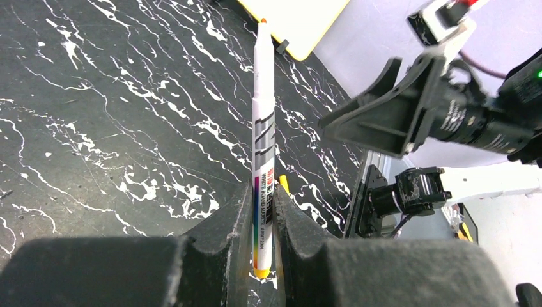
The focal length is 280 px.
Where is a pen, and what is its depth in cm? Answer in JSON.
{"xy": [264, 49], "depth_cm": 10.8}
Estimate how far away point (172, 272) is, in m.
0.034
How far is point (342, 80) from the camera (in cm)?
71.2
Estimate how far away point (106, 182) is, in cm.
28.8
